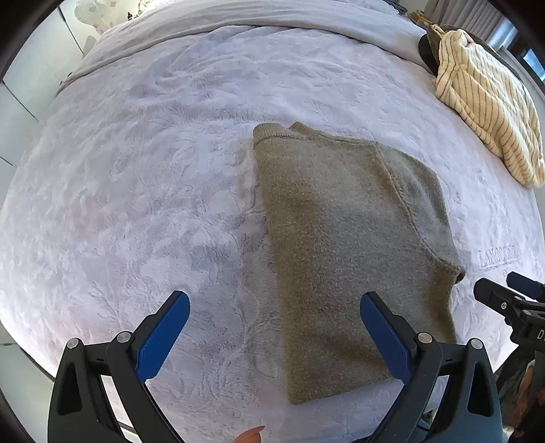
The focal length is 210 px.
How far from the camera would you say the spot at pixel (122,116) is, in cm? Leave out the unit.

24.2

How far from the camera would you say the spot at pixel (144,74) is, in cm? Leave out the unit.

26.2

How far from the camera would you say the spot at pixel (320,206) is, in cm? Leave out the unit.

18.5

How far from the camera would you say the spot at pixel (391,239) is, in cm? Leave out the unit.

18.4

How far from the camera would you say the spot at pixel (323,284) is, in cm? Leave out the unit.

16.2

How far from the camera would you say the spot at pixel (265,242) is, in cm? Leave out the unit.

21.4

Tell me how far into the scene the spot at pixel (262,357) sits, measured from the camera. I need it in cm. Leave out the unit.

17.7

